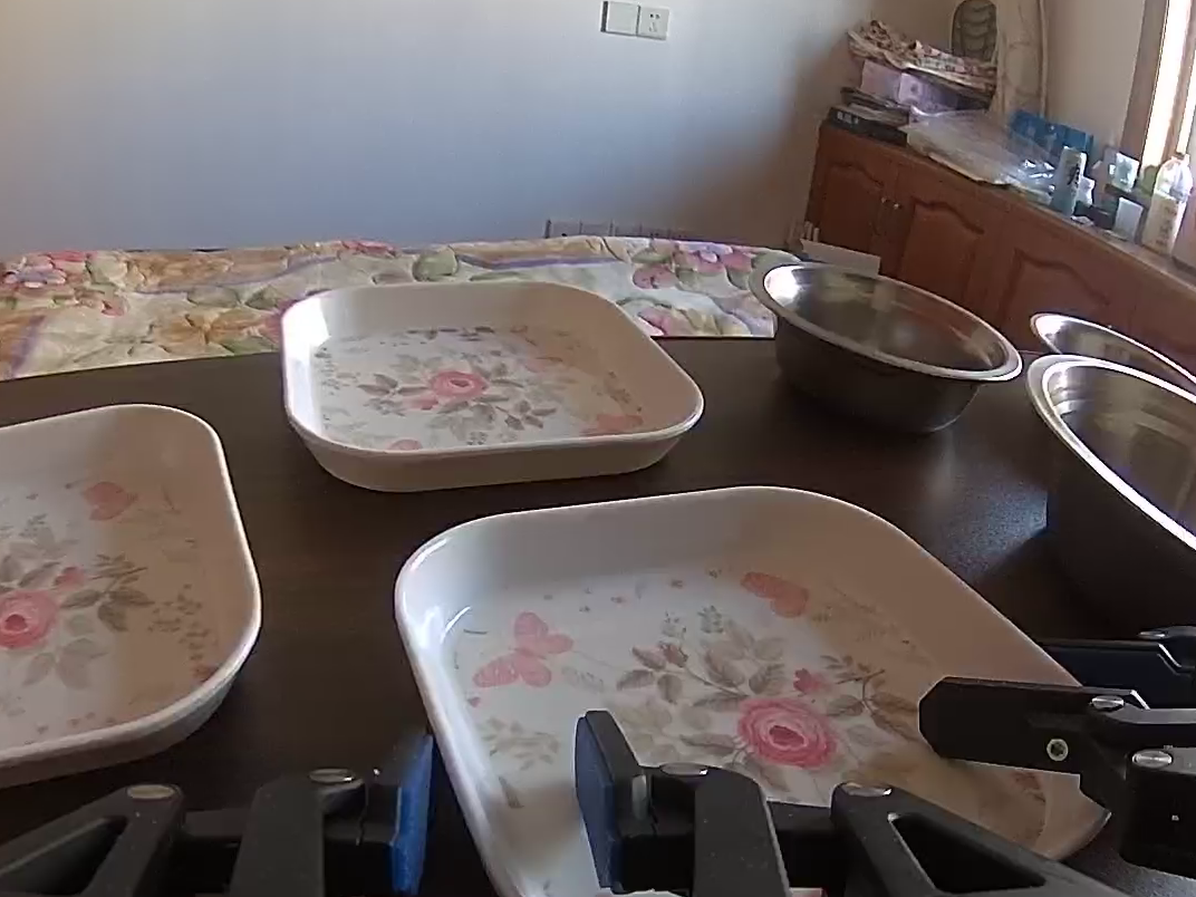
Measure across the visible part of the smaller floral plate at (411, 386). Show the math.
True span ≈ 14.7 cm
Edge pixels: (285, 394), (684, 372)
Apparent span = √((684 − 285)² + (394 − 372)²) = 400 px
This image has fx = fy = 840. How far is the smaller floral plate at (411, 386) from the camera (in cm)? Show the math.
Depth = focal length × true span ÷ apparent span = 840 × 14.7 ÷ 400 = 30.9 cm
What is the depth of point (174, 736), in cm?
17.2
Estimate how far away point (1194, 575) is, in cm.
18.2
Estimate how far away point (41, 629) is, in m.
0.195
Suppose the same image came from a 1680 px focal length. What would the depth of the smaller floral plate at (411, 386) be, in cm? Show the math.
Depth = focal length × true span ÷ apparent span = 1680 × 14.7 ÷ 400 = 61.7 cm
